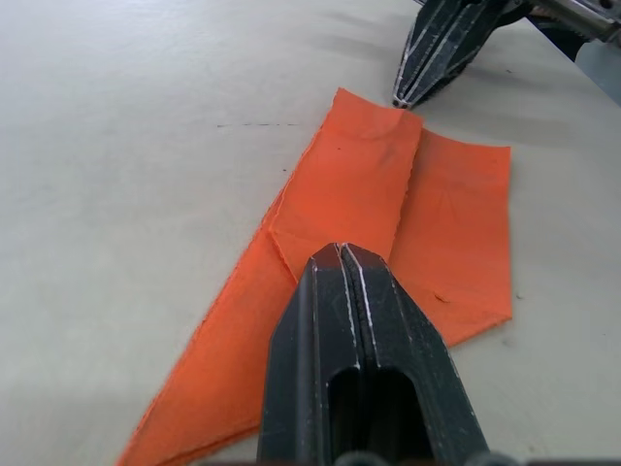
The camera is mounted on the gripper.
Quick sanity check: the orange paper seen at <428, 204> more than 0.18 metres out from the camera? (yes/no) No.
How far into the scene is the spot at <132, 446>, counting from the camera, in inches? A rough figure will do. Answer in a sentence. The distance from the camera to the spot at <132, 446> is 3 inches.
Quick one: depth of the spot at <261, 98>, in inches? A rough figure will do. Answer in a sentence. The spot at <261, 98> appears at a camera distance of 6 inches.
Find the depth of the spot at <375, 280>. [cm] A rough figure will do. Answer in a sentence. The z-distance from the camera to the spot at <375, 280> is 7 centimetres.
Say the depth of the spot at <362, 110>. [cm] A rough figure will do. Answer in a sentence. From the viewpoint of this photo, the spot at <362, 110> is 15 centimetres away.
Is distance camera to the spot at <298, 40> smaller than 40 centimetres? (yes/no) Yes.
